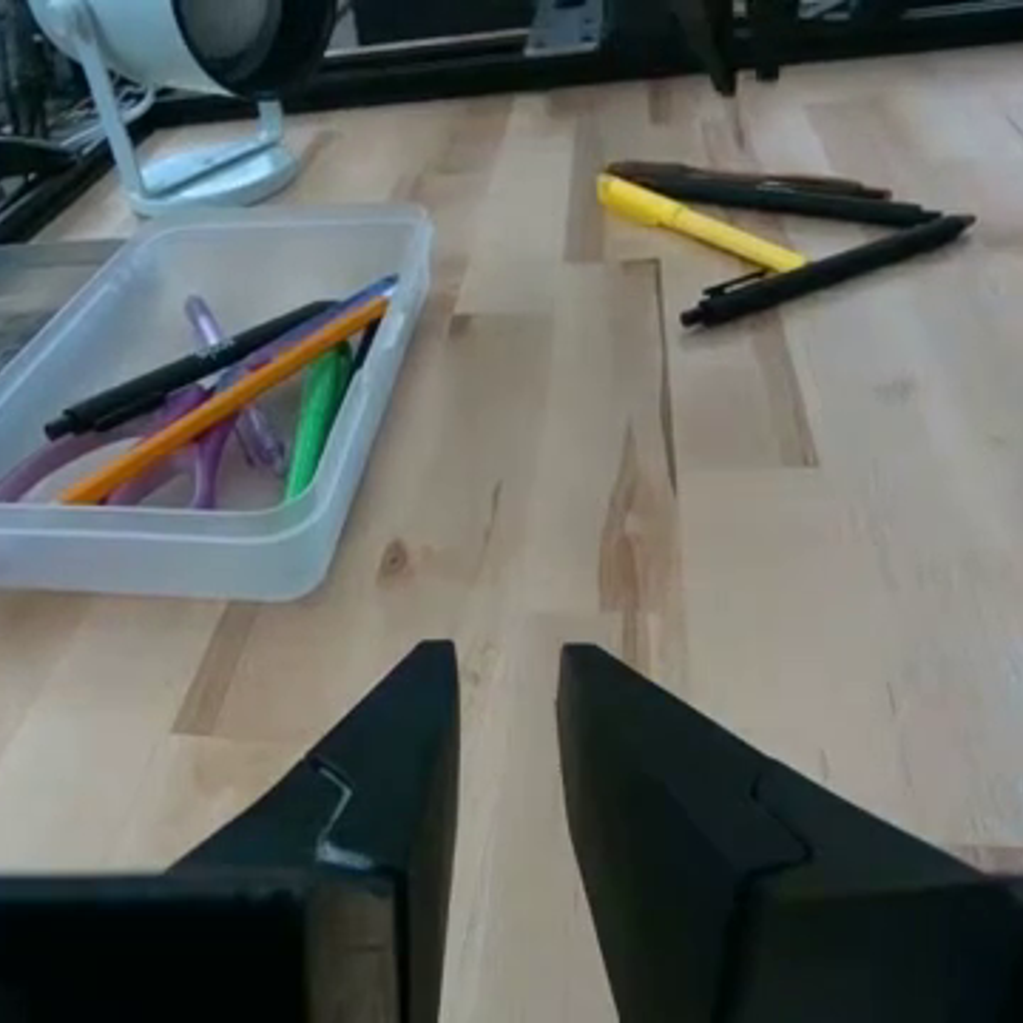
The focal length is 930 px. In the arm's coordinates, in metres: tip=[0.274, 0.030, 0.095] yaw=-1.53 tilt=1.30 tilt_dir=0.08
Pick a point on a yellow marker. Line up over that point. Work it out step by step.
Yellow marker: pixel (637, 203)
Going straight down, the gripper lands: below the picture
Gap right in the picture ≈ 0.083 m
Gap up in the picture ≈ 0.365 m
Picture right, in the arm's axes = (cos(yaw), sin(yaw)) = (cos(-1.53), sin(-1.53)) = (0.041, -0.999)
Picture up, in the arm's axes = (-sin(yaw), cos(yaw)) = (0.999, 0.041)
Move = gap right · picture right + gap up · picture up = 0.083 · (0.041, -0.999) + 0.365 · (0.999, 0.041) = (0.368, -0.068) m
Target = tip + move = (0.274, 0.030) + (0.368, -0.068) = (0.642, -0.038) m
Distance to move = √(0.368² + (-0.068)²) = 0.374 m
Lined up before moving (within 0.02 m)? 0.374 ≥ 0.02, so no
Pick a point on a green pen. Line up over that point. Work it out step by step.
Green pen: pixel (322, 370)
Going straight down, the gripper lands: below the picture
Gap right in the picture ≈ -0.057 m
Gap up in the picture ≈ 0.228 m
Picture right, in the arm's axes = (cos(yaw), sin(yaw)) = (cos(-1.53), sin(-1.53)) = (0.041, -0.999)
Picture up, in the arm's axes = (-sin(yaw), cos(yaw)) = (0.999, 0.041)
Move = gap right · picture right + gap up · picture up = -0.057 · (0.041, -0.999) + 0.228 · (0.999, 0.041) = (0.225, 0.066) m
Target = tip + move = (0.274, 0.030) + (0.225, 0.066) = (0.499, 0.096) m
Distance to move = √(0.225² + 0.066²) = 0.234 m
Lined up before moving (within 0.02 m)? 0.234 ≥ 0.02, so no
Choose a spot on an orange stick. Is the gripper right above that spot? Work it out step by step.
Orange stick: pixel (223, 407)
Going straight down, the gripper lands: below the picture
Gap right in the picture ≈ -0.087 m
Gap up in the picture ≈ 0.196 m
Picture right, in the arm's axes = (cos(yaw), sin(yaw)) = (cos(-1.53), sin(-1.53)) = (0.041, -0.999)
Picture up, in the arm's axes = (-sin(yaw), cos(yaw)) = (0.999, 0.041)
Move = gap right · picture right + gap up · picture up = -0.087 · (0.041, -0.999) + 0.196 · (0.999, 0.041) = (0.192, 0.095) m
Target = tip + move = (0.274, 0.030) + (0.192, 0.095) = (0.466, 0.125) m
Distance to move = √(0.192² + 0.095²) = 0.214 m
Lined up (within 0.02 m)? 0.214 ≥ 0.02, so no
